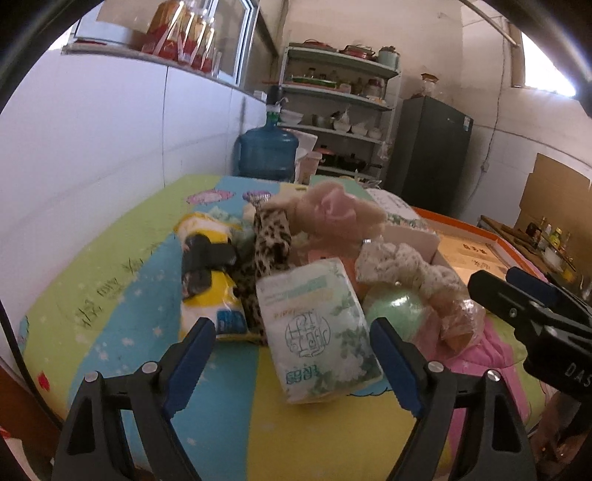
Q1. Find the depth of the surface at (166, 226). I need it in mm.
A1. 264 mm

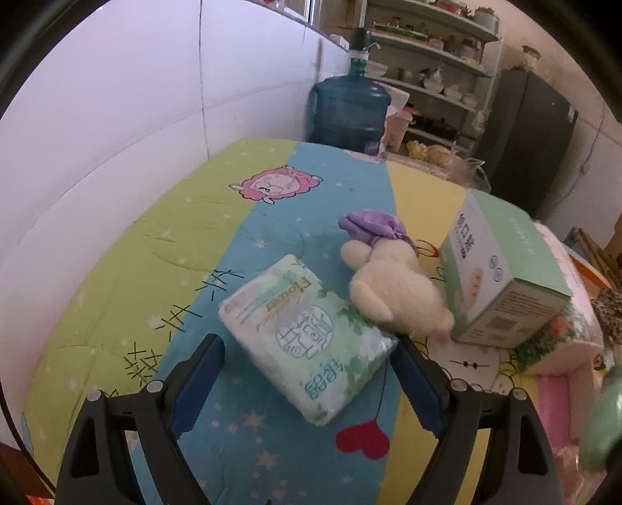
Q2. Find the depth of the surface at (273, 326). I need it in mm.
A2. 100 mm

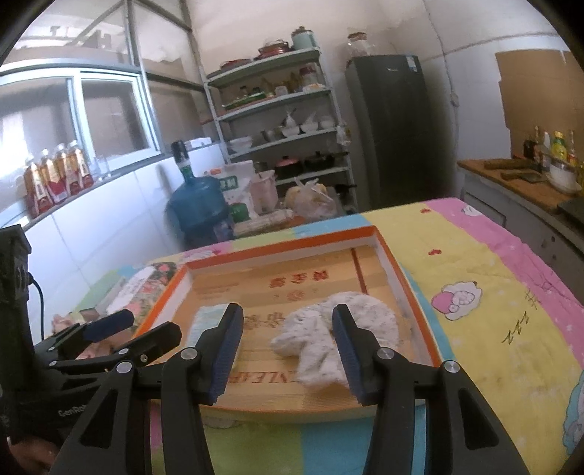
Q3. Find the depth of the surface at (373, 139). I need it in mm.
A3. 1556 mm

